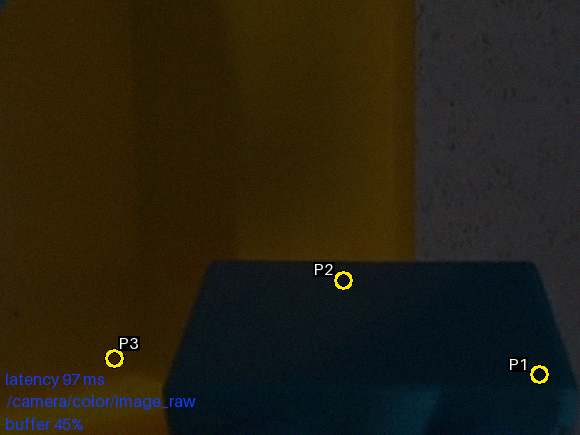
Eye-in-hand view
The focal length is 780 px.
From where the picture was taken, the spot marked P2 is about 0.07 m away.
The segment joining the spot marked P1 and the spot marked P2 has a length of 0.02 m.
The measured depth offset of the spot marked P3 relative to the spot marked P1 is 0.13 m.
